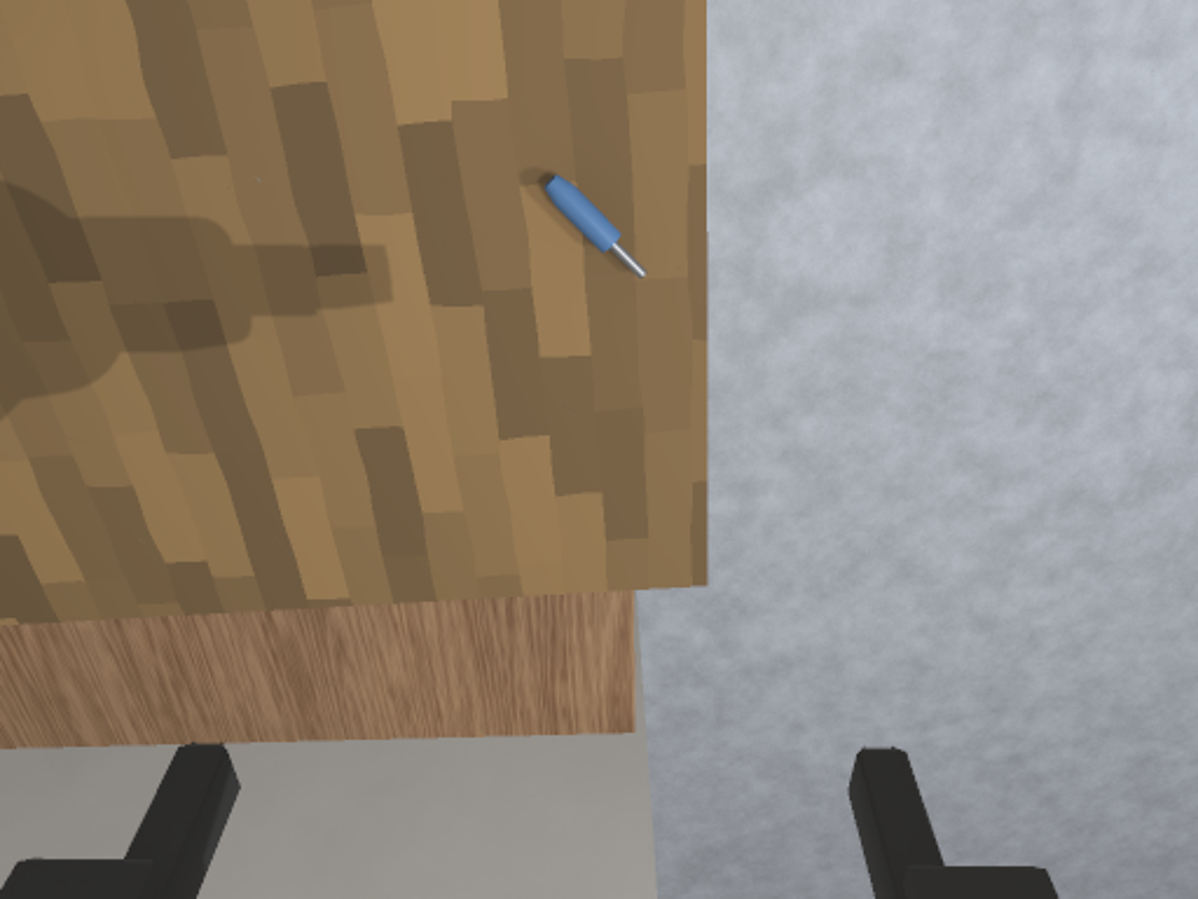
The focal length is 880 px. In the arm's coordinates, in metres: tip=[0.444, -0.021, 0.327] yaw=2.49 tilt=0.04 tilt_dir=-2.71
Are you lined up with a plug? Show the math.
Plug: pixel (588, 221)
Spot straight below the gripper: (570, 253)
Gap right in the picture ≈ 0.007 m
Gap up in the picture ≈ 0.015 m
Picture right, in the arm's axes = (cos(yaw), sin(yaw)) = (cos(2.49), sin(2.49)) = (-0.795, 0.606)
Picture up, in the arm's axes = (-sin(yaw), cos(yaw)) = (-0.606, -0.795)
Move = gap right × picture right + gap up × picture up = 0.007 × (-0.795, 0.606) + 0.015 × (-0.606, -0.795) = (-0.015, -0.008) m
Goal = tip + move = (0.444, -0.021) + (-0.015, -0.008) = (0.429, -0.029) m
Length of the move = √((-0.015)² + (-0.008)²) = 0.017 m
Lined up (within 0.02 m)? 0.017 < 0.02, so yes
